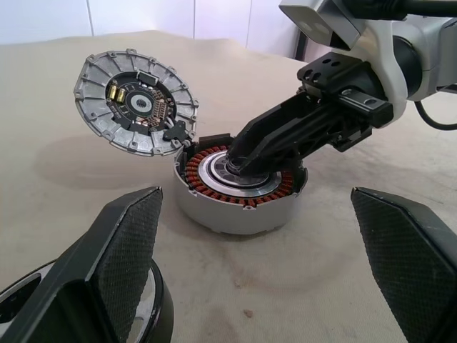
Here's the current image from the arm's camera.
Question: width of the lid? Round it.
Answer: The lid is approximately 0.07 metres in width.

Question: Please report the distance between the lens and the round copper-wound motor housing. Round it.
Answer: Relative to the camera, the round copper-wound motor housing sits at a depth of 0.16 metres.

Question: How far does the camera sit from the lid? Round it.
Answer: As far as I can tell, the lid is 0.18 metres from the camera.

